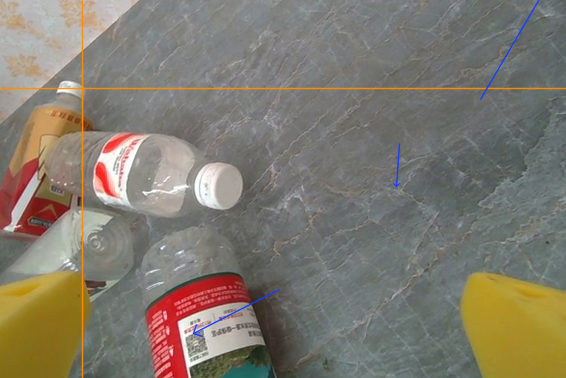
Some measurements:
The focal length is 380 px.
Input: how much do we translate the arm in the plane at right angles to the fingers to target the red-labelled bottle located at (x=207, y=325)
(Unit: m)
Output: left: 0.036 m, down: 0.102 m
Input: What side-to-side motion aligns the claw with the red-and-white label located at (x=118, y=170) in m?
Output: left: 0.118 m
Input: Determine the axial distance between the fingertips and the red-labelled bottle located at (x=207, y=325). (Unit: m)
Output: 0.072 m
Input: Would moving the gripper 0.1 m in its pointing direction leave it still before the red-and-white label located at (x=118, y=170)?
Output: yes
